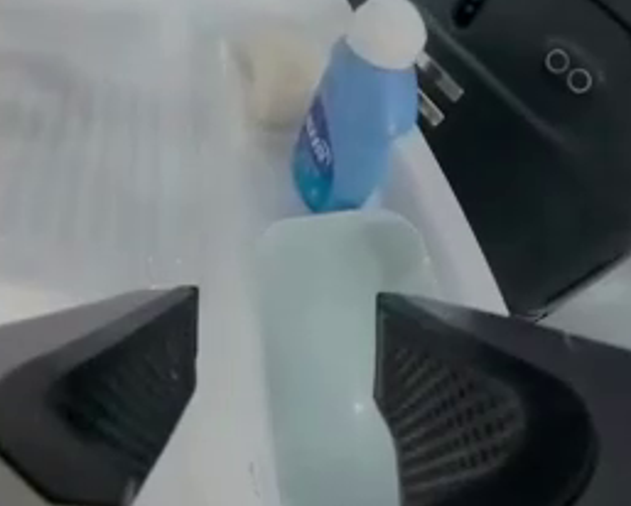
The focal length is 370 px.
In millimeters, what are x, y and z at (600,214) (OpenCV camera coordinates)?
(271, -17, 317)

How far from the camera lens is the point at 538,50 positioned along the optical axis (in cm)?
27.5

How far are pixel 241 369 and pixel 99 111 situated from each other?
6.39 inches

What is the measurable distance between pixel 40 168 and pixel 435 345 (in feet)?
0.67

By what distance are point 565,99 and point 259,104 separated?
0.27 m

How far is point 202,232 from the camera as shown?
184mm

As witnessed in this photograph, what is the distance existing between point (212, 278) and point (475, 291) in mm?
125

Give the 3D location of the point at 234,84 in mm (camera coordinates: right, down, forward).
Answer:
(-53, -107, 218)

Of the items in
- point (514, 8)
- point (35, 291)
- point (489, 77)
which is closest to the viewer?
point (35, 291)

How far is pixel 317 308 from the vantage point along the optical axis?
0.18 m

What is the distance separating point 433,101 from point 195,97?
0.967 feet

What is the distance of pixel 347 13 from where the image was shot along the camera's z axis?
10.40 inches

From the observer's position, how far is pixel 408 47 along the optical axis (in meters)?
0.12

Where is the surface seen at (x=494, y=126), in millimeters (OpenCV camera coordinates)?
(187, -119, 349)

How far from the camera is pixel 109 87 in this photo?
19.2 cm

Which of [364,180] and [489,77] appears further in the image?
[489,77]

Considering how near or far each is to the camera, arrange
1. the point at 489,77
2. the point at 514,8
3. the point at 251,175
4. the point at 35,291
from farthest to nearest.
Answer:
the point at 489,77 > the point at 514,8 > the point at 251,175 > the point at 35,291

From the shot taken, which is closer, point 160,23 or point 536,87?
point 160,23

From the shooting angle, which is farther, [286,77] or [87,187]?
[286,77]

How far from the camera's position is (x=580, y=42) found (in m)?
0.24

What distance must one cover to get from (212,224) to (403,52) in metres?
0.12

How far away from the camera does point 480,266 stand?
0.19m

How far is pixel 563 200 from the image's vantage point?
13.09 inches
